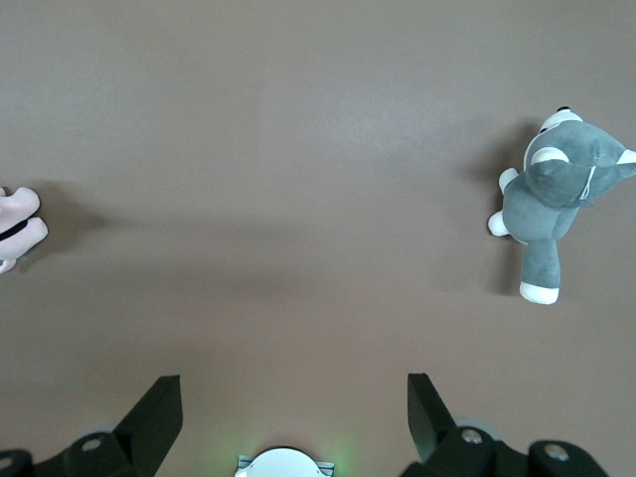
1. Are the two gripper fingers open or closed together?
The gripper fingers are open, with a wide gap between them.
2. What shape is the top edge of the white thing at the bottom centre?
A rounded dome
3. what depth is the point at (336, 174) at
63.3 cm
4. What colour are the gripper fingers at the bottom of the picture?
The gripper fingers are black.
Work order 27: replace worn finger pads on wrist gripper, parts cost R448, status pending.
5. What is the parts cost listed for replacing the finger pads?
The parts cost is listed as R448.
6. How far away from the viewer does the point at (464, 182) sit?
63.5 cm
